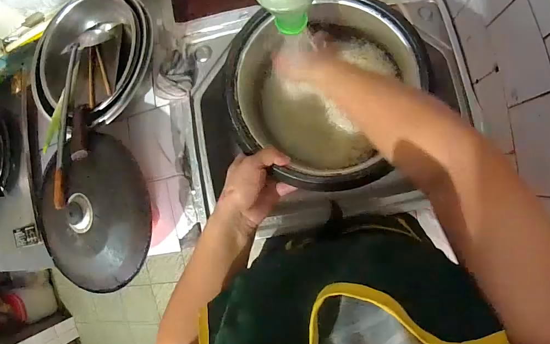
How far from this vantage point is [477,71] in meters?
0.579

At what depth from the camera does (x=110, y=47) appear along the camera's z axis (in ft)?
2.160

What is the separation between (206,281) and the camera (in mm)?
366

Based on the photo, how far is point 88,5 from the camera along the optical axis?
614mm

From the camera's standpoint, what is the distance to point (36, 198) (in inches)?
25.43

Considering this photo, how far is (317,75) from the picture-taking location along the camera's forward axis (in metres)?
0.376

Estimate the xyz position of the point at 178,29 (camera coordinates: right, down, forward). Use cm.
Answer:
(-22.5, -32.7, 71.1)

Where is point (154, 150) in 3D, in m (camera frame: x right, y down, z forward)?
(-0.260, -0.045, 0.698)

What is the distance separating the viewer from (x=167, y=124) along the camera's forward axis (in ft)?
2.295

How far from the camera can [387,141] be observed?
30.0cm

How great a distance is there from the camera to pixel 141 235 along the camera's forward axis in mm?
572

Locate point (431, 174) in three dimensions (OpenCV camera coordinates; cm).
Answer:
(13.0, 0.2, 26.1)
